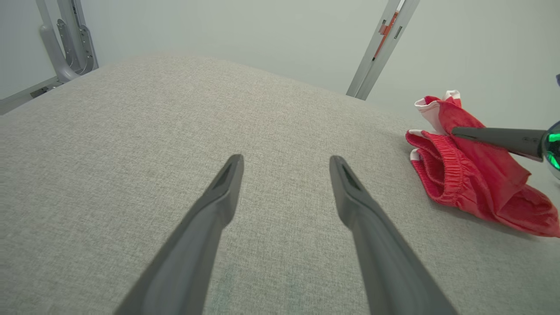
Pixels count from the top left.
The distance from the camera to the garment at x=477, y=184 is 220 millimetres.
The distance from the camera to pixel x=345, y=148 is 280 millimetres.
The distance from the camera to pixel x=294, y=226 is 189 millimetres.
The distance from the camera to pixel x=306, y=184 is 223 millimetres.
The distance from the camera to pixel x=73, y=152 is 194 millimetres.
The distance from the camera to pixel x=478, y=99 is 696 millimetres.
